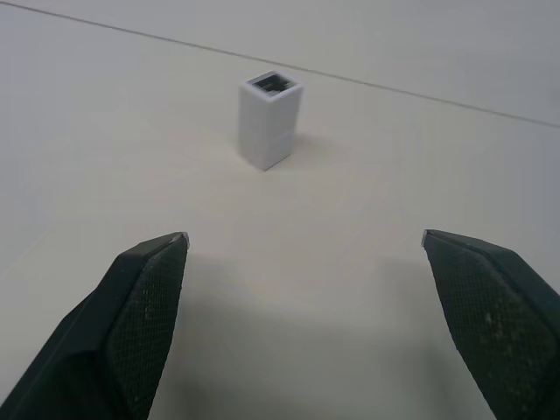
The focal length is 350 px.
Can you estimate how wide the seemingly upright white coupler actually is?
Roughly 25 millimetres.

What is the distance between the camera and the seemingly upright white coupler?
It's 139 millimetres away.

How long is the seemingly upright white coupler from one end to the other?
Roughly 43 millimetres at its longest.

